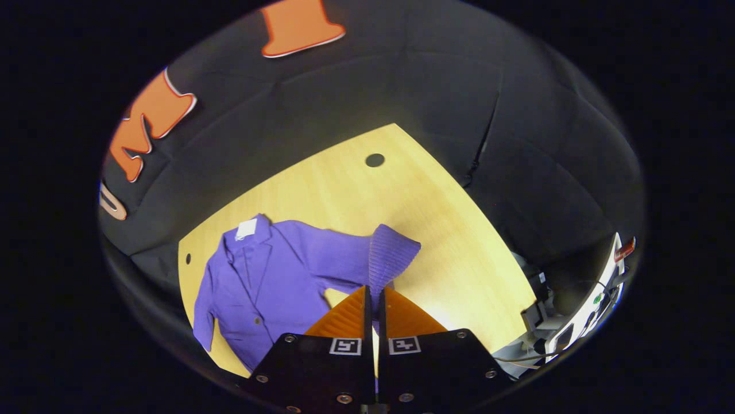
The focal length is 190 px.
What is the direct line distance between the point at (274, 272) and the point at (517, 208), in millimetres?
=> They're about 987 millimeters apart.
What is the direct line distance between the point at (514, 261) and the point at (501, 307), in millimetres?
=> Roughly 113 millimeters.
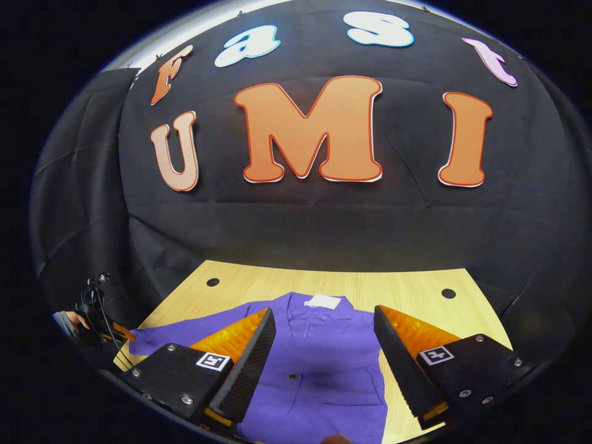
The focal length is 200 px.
What is the direct line distance between the point at (285, 116) and the point at (282, 259), in millimetres?
=> They're about 518 millimeters apart.
What is the direct line distance between the point at (271, 106) and the point at (456, 182), in millimetres?
=> Roughly 509 millimeters.
